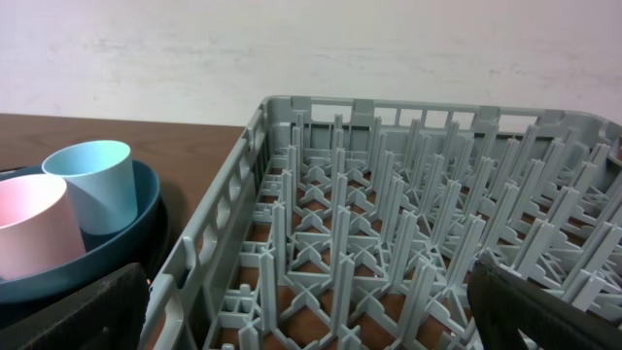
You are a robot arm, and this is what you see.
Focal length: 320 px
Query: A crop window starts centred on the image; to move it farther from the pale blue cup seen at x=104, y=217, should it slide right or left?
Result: right
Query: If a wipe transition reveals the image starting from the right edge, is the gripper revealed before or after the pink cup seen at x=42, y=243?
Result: before
